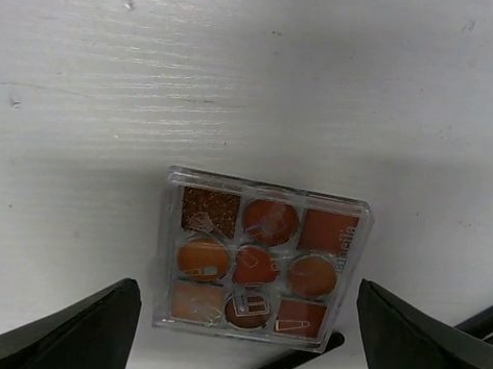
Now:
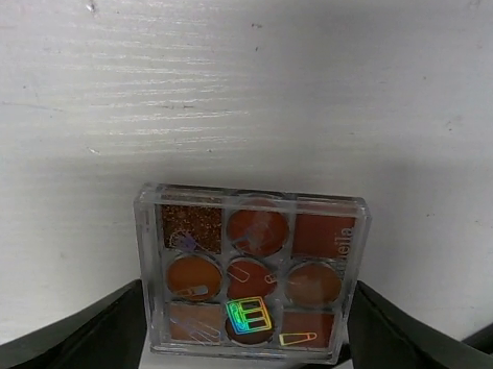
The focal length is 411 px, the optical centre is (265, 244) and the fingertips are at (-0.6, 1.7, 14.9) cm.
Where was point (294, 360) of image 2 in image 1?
[285, 346]
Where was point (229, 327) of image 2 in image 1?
[229, 310]
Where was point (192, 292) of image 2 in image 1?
[202, 272]
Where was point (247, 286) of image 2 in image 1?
[252, 272]
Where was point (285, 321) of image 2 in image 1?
[282, 308]
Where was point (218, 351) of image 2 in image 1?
[216, 332]
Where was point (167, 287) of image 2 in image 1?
[177, 265]
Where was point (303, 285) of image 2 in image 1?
[303, 276]
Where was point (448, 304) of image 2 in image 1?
[432, 299]
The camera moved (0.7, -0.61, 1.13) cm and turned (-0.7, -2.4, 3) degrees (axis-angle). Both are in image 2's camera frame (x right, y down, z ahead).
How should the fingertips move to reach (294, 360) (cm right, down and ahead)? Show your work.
Match in image 1: (285, 346)
Lens distortion: small
With the camera's turn undone = (285, 346) rotated by (0.7, 2.4, -3) degrees = (307, 339)
Parallax in y = 339 − 360 = -21 px
Pixels from centre = 339 − 244 = 95 px
Depth = (focal length × move down − pixels from centre × move ahead) / parallax = (411 × (-0.61) − 95 × 1.13) / (-21) = (-250.71 − 107.35) / (-21) = -358.06 / (-21) = 17.1 cm
Right of the camera = (x − centre x) × depth / focal length = (294 − 265) × 17.1 / 411 = 1.2 cm
Down from the camera = (y − centre y) × depth / focal length = (360 − 244) × 17.1 / 411 = 4.8 cm
Offset = (right, down, depth) − fingertips = (1.2, 4.8, 17.1) − (-0.6, 1.7, 14.9) = (1.8, 3.1, 2.2) cm
Between the fingers? no
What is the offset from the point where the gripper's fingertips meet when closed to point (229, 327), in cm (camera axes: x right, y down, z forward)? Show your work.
Match in image 1: (229, 310)
Lens distortion: small
With the camera's turn undone = (229, 310) rotated by (0.7, 2.4, -3) degrees = (250, 306)
Parallax in x = 250 − 229 = 21 px
Pixels from centre = 250 − 265 = -15 px
Depth = (focal length × move right − pixels from centre × move ahead) / parallax = (411 × 0.7 − (-15) × 1.13) / 21 = (287.7 − (-16.95)) / 21 = 304.65 / 21 = 14.5 cm
Right of the camera = (x − centre x) × depth / focal length = (229 − 265) × 14.5 / 411 = -1.3 cm
Down from the camera = (y − centre y) × depth / focal length = (327 − 244) × 14.5 / 411 = 2.9 cm
Offset = (right, down, depth) − fingertips = (-1.3, 2.9, 14.5) − (-0.6, 1.7, 14.9) = (-0.7, 1.2, -0.4) cm
Between the fingers? yes
